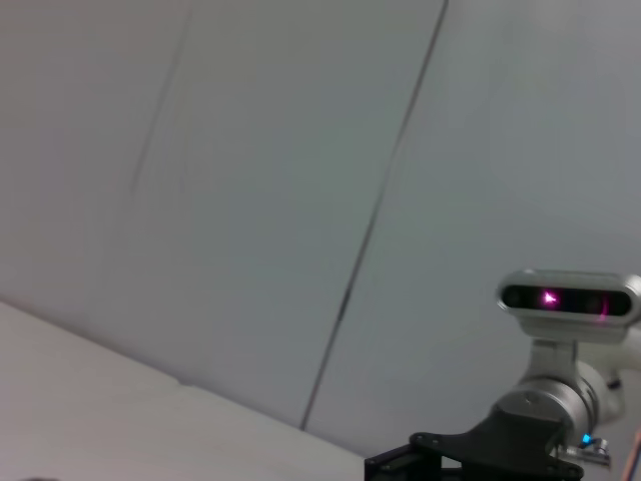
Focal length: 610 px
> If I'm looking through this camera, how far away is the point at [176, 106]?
0.950 m
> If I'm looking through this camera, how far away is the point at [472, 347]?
0.790 m
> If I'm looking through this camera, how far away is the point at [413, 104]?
0.835 m
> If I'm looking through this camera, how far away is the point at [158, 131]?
0.956 m
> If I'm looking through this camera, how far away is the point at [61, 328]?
0.975 m
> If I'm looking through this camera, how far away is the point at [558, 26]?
0.783 m
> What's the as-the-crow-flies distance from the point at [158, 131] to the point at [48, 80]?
0.225 m
